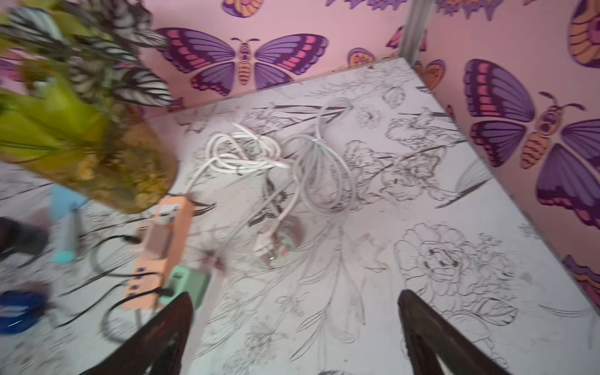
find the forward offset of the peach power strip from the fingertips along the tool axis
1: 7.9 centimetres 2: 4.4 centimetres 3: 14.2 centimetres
3

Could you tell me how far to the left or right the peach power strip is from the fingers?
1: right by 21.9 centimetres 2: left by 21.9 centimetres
2

